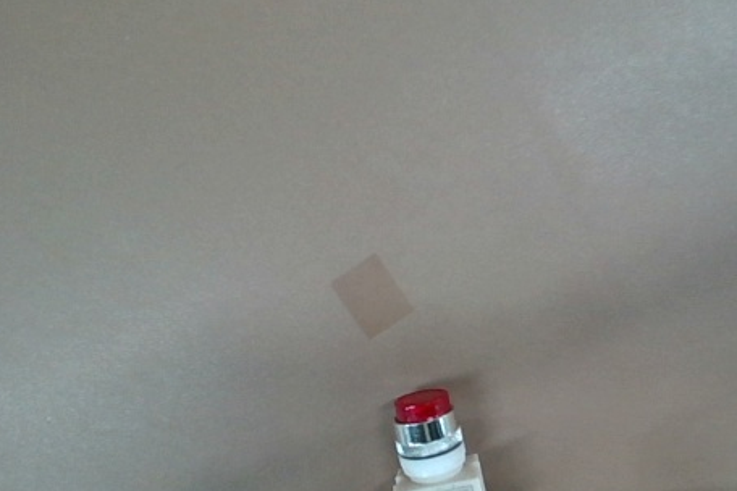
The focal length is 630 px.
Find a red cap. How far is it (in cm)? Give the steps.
Pixel: (419, 406)
Edges: (396, 412), (449, 399)
Span in pixels = sqrt((449 - 396)^2 + (412 - 399)^2) = 55 px
Actual span ≈ 2.2 cm
Distance = focal length * actual span / span in pixels = 630 * 2.2 / 55 = 25.2 cm
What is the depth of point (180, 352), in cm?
27.0
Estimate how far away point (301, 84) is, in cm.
25.7
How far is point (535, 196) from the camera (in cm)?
26.4
